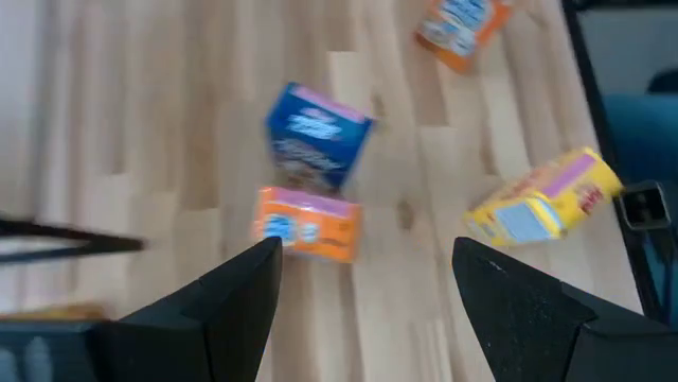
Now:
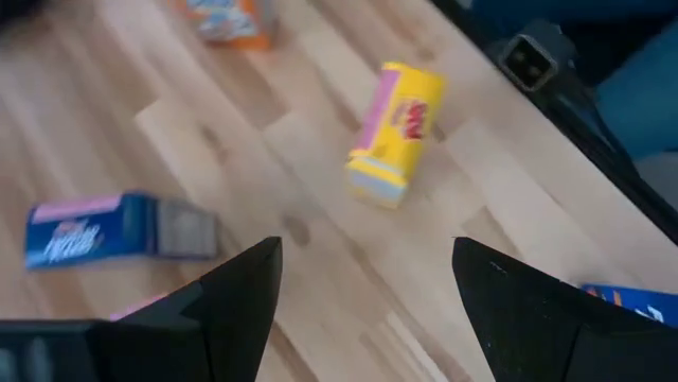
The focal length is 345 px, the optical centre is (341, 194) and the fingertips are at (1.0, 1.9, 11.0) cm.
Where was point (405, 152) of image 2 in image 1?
[574, 216]
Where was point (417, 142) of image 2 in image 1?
[584, 216]
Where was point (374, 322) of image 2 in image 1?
[424, 318]
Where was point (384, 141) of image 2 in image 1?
[563, 199]
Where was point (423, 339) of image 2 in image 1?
[452, 347]
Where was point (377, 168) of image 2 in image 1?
[548, 214]
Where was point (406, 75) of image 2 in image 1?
[598, 166]
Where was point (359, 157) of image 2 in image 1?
[540, 199]
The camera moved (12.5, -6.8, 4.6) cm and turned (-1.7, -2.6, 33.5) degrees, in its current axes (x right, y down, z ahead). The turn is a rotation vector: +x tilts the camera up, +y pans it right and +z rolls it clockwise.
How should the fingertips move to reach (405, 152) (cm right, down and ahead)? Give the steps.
Match in image 1: (574, 216)
Lens distortion: small
Corrected for the turn = (574, 216) rotated by (1.7, 2.6, -33.5) degrees = (567, 65)
Parallax in x = 567 - 405 = 162 px
Pixels from centre = 567 - 341 = 226 px
Depth = (focal length * move right - pixels from centre * move ahead) / parallax = (345 * 12.5 - 226 * 4.6) / 162 = (4312.5 - 1039.6) / 162 = 3272.9 / 162 = 20.2 cm
Right of the camera = (x - centre x) * depth / focal length = (405 - 341) * 20.2 / 345 = 3.7 cm
Down from the camera = (y - centre y) * depth / focal length = (152 - 194) * 20.2 / 345 = -2.5 cm
From the fingertips = (right, down, depth) - fingertips = (3.7, -2.5, 20.2) - (1.0, 1.9, 11.0) = (2.7, -4.4, 9.2) cm
If I closed now, would that point be between the fingertips? no
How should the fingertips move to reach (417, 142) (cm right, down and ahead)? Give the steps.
Match in image 1: (584, 216)
Lens distortion: small
Corrected for the turn = (584, 216) rotated by (1.7, 2.6, -33.5) degrees = (576, 59)
Parallax in x = 576 - 417 = 159 px
Pixels from centre = 576 - 341 = 235 px
Depth = (focal length * move right - pixels from centre * move ahead) / parallax = (345 * 12.5 - 235 * 4.6) / 159 = (4312.5 - 1081) / 159 = 3231.5 / 159 = 20.3 cm
Right of the camera = (x - centre x) * depth / focal length = (417 - 341) * 20.3 / 345 = 4.5 cm
Down from the camera = (y - centre y) * depth / focal length = (142 - 194) * 20.3 / 345 = -3.1 cm
From the fingertips = (right, down, depth) - fingertips = (4.5, -3.1, 20.3) - (1.0, 1.9, 11.0) = (3.5, -5.0, 9.3) cm
If I closed now, would that point be between the fingertips? no
